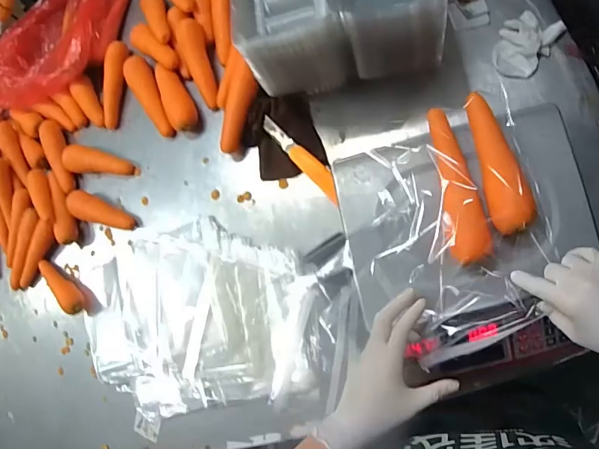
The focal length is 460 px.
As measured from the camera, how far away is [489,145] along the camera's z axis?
1.591 feet

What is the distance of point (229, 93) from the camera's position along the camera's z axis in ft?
2.360

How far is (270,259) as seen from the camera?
0.689 meters

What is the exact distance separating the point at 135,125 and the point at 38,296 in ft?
1.371

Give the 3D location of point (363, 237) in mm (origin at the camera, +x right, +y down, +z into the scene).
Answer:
(77, 16, 553)

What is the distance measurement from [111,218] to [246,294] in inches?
12.05

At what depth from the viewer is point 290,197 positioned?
0.706 metres

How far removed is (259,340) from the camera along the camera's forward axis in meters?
0.673

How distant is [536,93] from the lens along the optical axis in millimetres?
596

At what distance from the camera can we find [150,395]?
0.734 meters

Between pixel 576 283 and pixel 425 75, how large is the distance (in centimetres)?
39.7

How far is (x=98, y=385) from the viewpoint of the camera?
79.0 centimetres

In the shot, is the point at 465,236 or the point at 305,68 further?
the point at 305,68

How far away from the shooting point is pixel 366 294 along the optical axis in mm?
541

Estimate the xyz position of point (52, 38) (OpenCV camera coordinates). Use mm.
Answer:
(-643, -463, 986)

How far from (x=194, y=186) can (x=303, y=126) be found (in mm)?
211

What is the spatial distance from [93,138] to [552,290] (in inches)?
34.00

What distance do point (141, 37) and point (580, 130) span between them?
754 millimetres

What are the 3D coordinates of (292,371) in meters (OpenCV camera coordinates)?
(-0.013, 0.214, 0.650)
